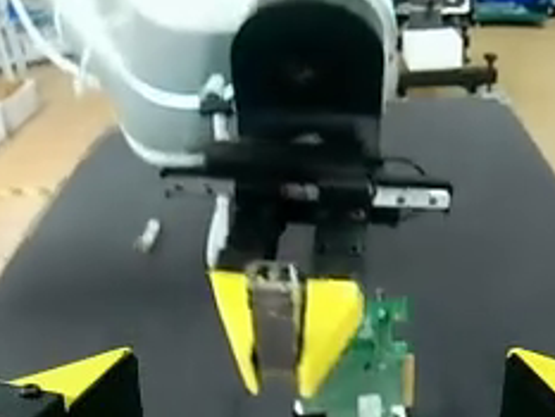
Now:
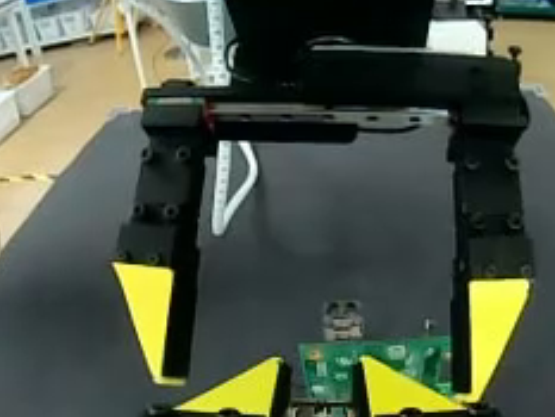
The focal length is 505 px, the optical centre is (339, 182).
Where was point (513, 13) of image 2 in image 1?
[490, 20]
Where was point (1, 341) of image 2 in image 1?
[15, 345]
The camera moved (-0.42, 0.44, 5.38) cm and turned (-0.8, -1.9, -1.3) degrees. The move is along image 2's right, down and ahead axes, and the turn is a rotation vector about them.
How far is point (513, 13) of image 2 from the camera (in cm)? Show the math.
In image 1: (490, 20)
Lens distortion: too large to triangulate
Estimated depth ≈ 328.4 cm
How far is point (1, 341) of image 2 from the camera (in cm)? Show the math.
In image 1: (15, 345)
Lens distortion: too large to triangulate
Estimated depth ≈ 37.0 cm
